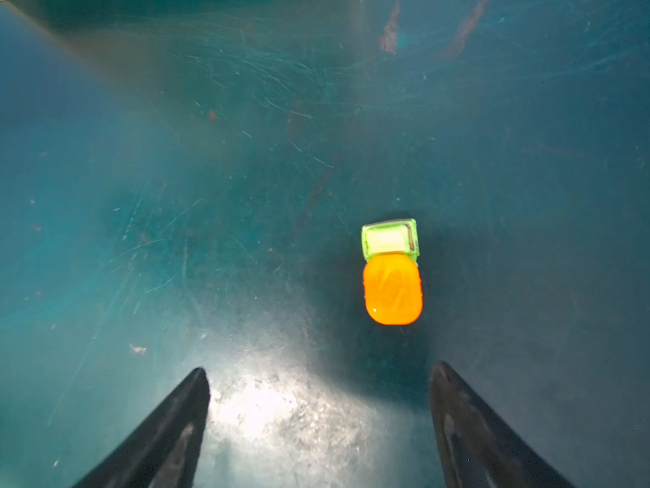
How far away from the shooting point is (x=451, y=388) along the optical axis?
91 mm

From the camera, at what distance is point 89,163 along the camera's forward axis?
0.21m

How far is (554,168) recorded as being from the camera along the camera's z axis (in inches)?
6.01

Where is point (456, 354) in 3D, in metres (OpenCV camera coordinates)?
(0.068, 0.054, 0.151)

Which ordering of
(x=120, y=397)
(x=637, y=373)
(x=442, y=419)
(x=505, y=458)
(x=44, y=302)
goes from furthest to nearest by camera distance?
(x=44, y=302)
(x=120, y=397)
(x=637, y=373)
(x=442, y=419)
(x=505, y=458)

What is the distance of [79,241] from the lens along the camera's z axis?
0.676 feet

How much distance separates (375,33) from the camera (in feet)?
0.59

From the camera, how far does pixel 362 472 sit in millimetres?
153

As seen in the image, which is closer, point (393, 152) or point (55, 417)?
point (393, 152)

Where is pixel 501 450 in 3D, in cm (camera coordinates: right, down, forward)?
(4.0, 4.4, 6.8)

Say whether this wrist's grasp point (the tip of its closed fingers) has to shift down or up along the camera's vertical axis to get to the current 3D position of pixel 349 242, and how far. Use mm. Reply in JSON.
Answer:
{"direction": "up", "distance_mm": 45}

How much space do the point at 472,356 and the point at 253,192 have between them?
0.16 meters

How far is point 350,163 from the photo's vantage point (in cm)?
17.4

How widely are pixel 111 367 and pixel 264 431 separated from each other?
11.7 centimetres

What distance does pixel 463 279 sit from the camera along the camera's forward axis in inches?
6.09

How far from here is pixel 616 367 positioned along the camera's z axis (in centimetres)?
13.9

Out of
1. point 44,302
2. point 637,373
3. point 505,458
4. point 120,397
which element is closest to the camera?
point 505,458

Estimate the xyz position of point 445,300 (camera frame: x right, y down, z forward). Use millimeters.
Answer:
(65, 28, 155)

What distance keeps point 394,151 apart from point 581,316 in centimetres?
12.3

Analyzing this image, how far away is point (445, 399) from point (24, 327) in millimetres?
293

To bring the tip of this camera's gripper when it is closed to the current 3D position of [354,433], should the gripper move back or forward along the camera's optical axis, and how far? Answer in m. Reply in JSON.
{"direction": "forward", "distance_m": 0.058}

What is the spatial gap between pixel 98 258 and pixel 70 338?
0.185ft

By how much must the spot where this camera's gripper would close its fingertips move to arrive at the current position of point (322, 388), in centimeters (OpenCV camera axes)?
(0.4, 3.2, 6.4)

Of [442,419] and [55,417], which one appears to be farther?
[55,417]

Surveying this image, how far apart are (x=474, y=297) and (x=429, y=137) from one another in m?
0.09

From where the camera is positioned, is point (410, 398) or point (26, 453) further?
point (26, 453)

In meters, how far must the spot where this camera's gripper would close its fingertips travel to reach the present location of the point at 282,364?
0.07
